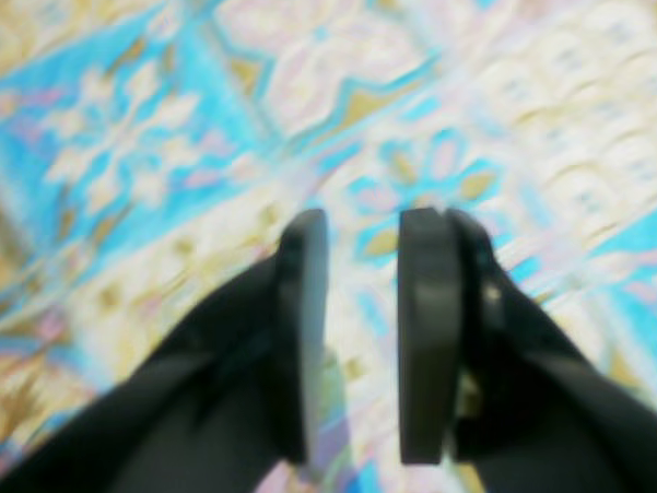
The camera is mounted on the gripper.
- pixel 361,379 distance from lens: 21.7 cm
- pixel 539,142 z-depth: 23.7 cm
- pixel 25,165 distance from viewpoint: 24.2 cm
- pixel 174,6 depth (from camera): 26.0 cm
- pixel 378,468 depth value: 20.8 cm
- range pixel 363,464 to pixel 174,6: 19.9 cm
